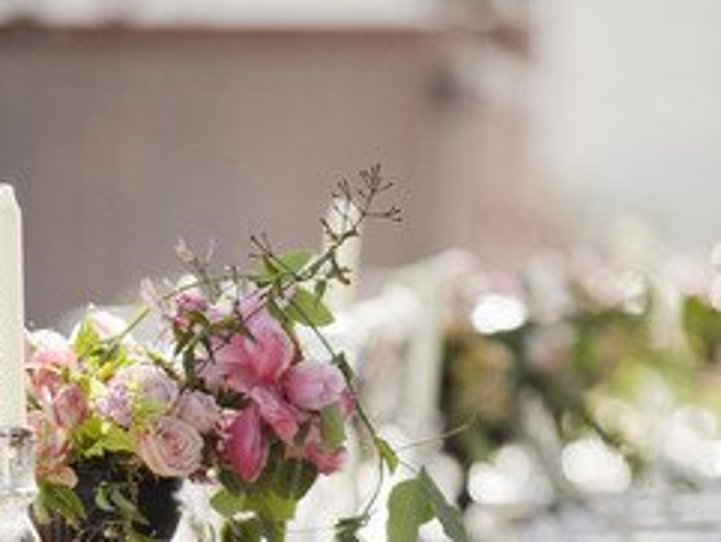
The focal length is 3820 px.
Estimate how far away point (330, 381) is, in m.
3.11
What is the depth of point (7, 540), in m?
3.04
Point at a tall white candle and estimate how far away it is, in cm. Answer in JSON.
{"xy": [7, 306], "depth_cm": 300.1}
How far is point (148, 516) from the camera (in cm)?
320.9
